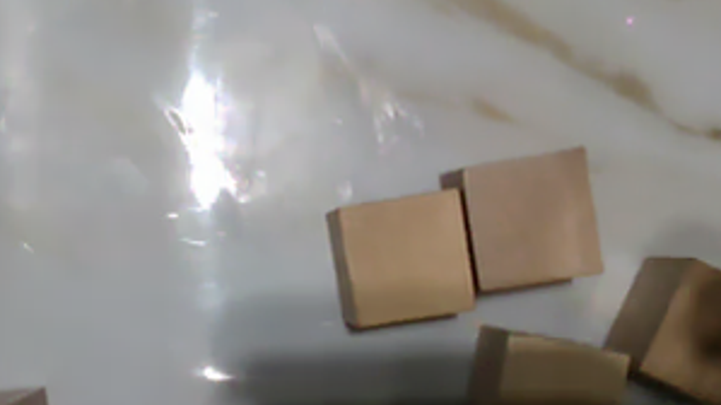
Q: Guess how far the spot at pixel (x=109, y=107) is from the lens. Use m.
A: 0.288 m, roughly.
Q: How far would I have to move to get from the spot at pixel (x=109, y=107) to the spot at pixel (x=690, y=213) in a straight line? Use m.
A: Best guess: 0.157 m.
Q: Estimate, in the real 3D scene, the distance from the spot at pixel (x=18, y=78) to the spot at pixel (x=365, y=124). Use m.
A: That's roughly 0.093 m.
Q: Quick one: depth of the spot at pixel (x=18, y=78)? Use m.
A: Roughly 0.286 m.
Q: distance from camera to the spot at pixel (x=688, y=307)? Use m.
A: Its depth is about 0.271 m.
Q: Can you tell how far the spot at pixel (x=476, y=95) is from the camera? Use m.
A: About 0.300 m from the camera.
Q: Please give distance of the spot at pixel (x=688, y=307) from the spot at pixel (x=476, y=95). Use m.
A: Close to 0.077 m.
